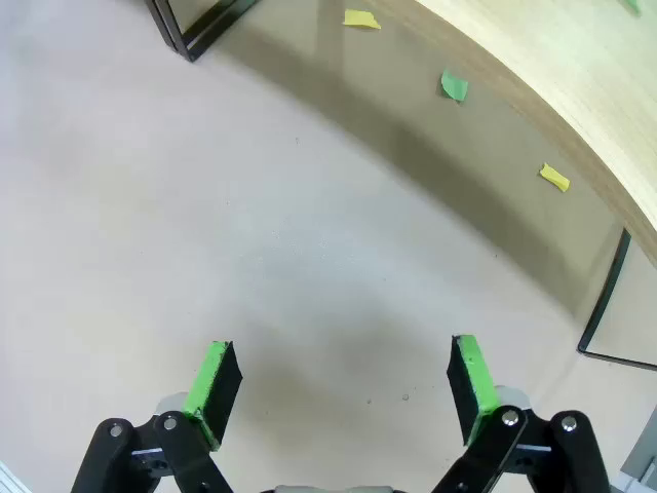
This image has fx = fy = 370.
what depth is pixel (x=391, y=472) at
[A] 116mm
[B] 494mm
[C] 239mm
C
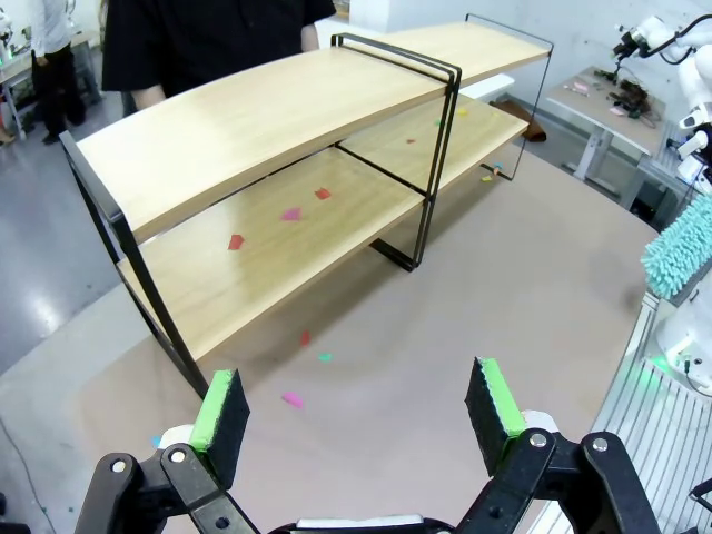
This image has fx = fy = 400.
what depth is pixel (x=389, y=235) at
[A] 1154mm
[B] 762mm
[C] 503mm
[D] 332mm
B
